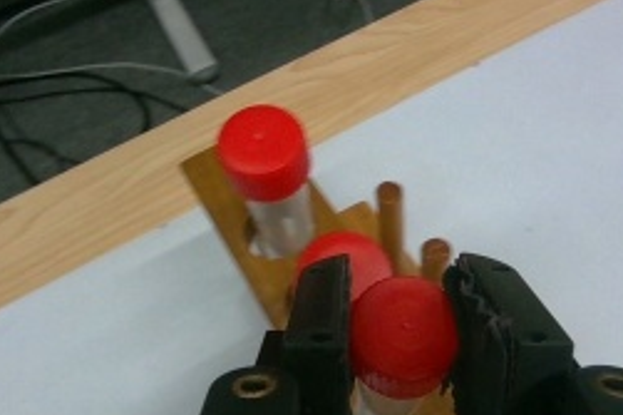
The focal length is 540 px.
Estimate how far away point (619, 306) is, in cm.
23.1
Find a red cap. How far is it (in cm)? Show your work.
Position in the image: (261, 150)
Edges: (251, 106), (275, 200)
Size in pixels = √((275 − 251)² + (200 − 106)²) = 97 px
Real size ≈ 2.2 cm
Distance from the camera = focal length × real size / size in pixels = 540 × 2.2 / 97 = 12.2 cm
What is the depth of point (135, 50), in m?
1.394
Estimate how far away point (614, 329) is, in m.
0.227
